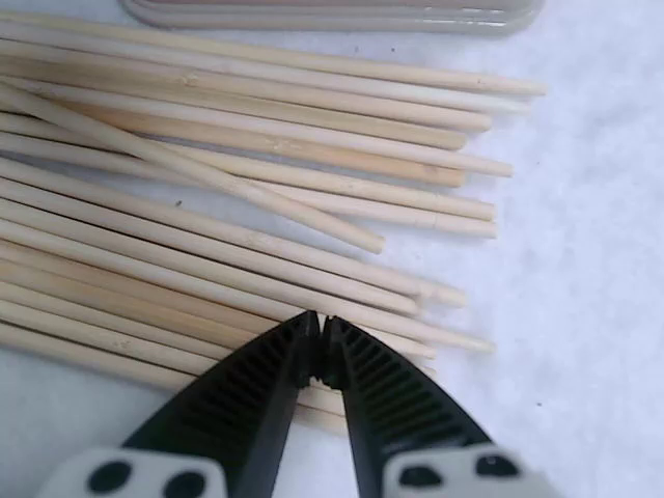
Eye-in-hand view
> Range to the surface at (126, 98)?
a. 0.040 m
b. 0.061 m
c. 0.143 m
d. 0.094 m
c
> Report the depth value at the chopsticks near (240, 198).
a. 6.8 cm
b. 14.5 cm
b
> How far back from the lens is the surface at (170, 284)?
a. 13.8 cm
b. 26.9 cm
a
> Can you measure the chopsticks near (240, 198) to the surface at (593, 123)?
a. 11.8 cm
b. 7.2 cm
a
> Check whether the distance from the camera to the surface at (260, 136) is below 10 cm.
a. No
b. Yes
a
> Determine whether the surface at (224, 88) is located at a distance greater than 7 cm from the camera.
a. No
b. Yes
b
